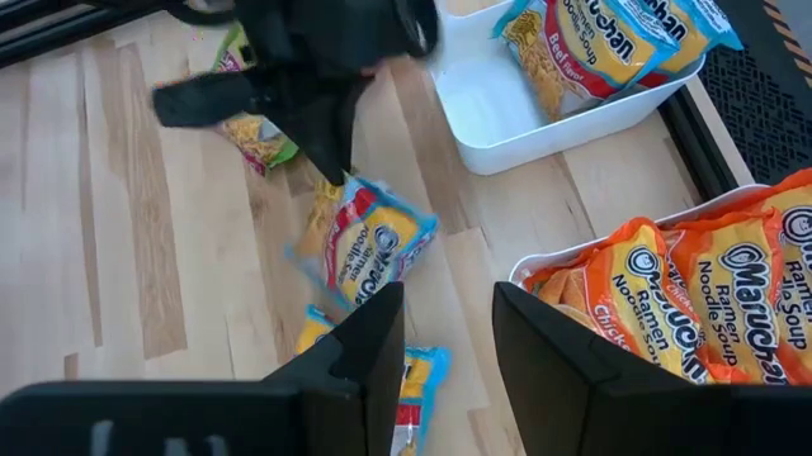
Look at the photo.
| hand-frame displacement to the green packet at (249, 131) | Left by 7 inches / up by 0 inches / forward by 12 inches |
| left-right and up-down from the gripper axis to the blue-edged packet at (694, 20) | Right by 7 inches / up by 4 inches |
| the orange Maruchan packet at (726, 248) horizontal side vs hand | Right |
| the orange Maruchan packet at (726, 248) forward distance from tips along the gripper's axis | 6 inches |
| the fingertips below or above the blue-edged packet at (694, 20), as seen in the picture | Below |
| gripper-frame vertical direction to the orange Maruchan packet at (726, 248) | Down |
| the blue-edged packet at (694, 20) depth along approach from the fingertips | 8 inches |
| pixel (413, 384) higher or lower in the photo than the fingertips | Lower |
